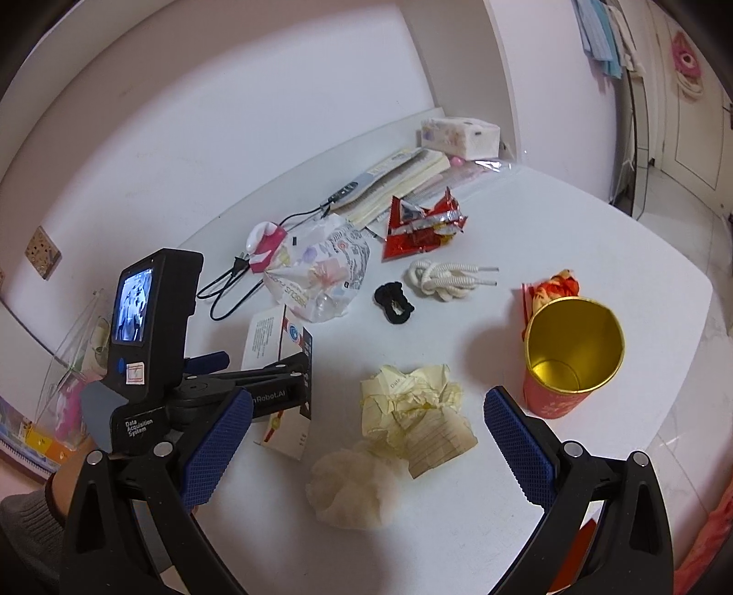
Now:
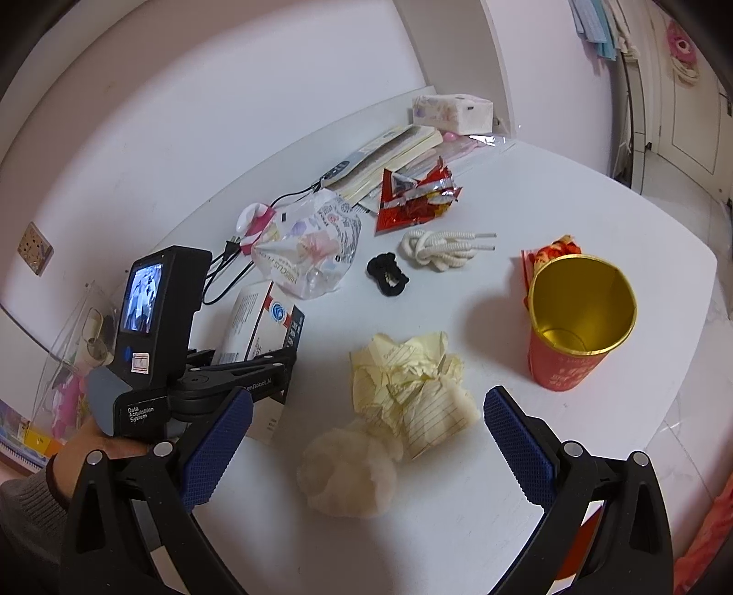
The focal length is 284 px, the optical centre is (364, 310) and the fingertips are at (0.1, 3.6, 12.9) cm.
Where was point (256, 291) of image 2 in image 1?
[271, 315]
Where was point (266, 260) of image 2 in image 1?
[278, 284]
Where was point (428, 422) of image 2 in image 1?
[429, 447]
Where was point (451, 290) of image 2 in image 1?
[454, 320]
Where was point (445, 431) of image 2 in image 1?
[444, 456]
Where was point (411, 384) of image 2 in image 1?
[414, 411]
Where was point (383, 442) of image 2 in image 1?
[387, 463]
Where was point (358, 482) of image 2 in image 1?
[364, 498]
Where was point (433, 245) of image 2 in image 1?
[438, 277]
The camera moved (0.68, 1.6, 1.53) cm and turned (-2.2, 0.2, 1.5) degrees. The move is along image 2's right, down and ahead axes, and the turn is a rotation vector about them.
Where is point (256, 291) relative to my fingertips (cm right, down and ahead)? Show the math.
Same point in image 1: (271, 315)
Lens distortion: too large to triangulate
Estimated depth ≈ 25.3 cm
Right of the camera ≈ -10.2 cm
Down from the camera ≈ -1.8 cm
From the fingertips = (right, down, depth) - fingertips = (-10.2, -1.8, 25.3) - (0.1, 3.6, 12.9) = (-10.3, -5.4, 12.4) cm
Between the fingers? no
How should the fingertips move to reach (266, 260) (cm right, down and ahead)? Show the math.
Same point in image 1: (278, 284)
Lens distortion: too large to triangulate
Estimated depth ≈ 27.7 cm
Right of the camera ≈ -10.2 cm
Down from the camera ≈ -5.2 cm
From the fingertips = (right, down, depth) - fingertips = (-10.2, -5.2, 27.7) - (0.1, 3.6, 12.9) = (-10.3, -8.8, 14.8) cm
Between the fingers? no
